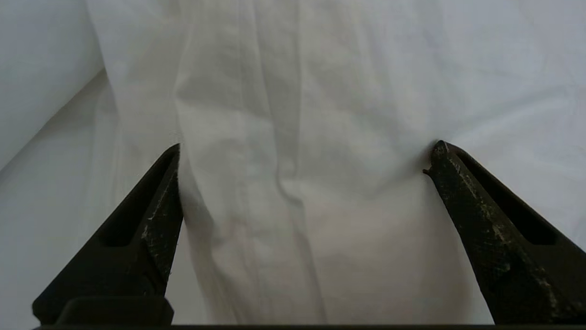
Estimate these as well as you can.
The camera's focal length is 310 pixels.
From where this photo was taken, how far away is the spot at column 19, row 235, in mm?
170 mm.

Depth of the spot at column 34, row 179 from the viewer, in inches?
7 in.

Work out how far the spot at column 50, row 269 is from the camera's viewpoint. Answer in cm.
17 cm.

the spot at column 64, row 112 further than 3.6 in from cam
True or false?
True.

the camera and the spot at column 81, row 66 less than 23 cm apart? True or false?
True.

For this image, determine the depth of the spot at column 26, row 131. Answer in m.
0.16 m.

